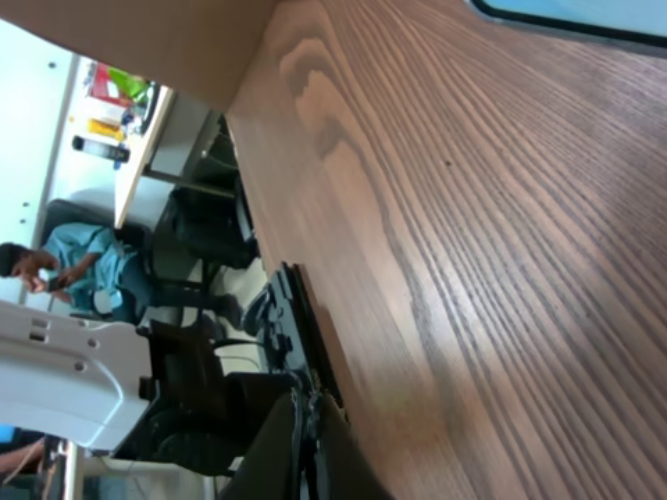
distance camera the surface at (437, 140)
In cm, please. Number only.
33.0

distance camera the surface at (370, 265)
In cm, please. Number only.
36.3

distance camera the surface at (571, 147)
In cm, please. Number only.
24.8

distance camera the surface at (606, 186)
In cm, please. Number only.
23.0

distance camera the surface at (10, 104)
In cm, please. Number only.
182.9

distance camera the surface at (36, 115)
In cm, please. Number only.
188.8

